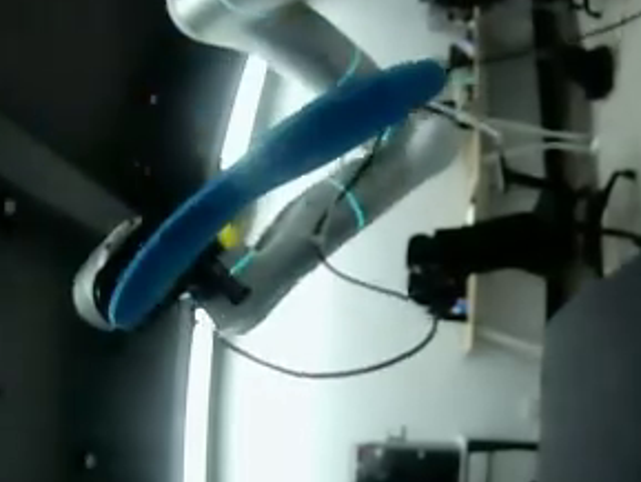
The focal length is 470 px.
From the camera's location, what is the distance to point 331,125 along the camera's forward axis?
9.90 inches

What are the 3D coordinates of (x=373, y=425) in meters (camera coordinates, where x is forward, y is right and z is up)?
(2.988, 0.347, -1.243)

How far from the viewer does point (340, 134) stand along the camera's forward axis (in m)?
0.256

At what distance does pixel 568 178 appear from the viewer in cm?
297.7

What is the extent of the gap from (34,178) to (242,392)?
6.944 ft

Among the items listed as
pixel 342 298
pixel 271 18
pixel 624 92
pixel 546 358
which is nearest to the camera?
pixel 271 18

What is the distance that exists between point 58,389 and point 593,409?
303.3cm

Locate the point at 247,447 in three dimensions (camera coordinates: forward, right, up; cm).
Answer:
(316.9, -57.7, -146.5)

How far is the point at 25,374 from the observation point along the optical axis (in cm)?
234.1

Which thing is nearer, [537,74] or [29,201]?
[29,201]

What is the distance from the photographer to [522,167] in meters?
3.142

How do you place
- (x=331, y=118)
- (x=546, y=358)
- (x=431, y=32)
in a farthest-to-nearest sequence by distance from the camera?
1. (x=431, y=32)
2. (x=546, y=358)
3. (x=331, y=118)

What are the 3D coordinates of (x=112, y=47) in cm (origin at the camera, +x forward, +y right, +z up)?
(314.6, -161.9, 155.6)

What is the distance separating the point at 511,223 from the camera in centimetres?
205.9

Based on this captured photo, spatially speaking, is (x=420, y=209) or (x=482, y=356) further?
(x=420, y=209)

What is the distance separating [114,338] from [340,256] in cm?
179.2

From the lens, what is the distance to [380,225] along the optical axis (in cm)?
344.7

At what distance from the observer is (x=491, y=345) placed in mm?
2992

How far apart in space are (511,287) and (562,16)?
241.1 centimetres

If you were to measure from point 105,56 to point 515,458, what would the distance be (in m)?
4.134

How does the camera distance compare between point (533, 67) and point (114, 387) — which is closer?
point (114, 387)

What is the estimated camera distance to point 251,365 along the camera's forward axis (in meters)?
3.353

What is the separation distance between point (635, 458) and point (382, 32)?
14.043 feet
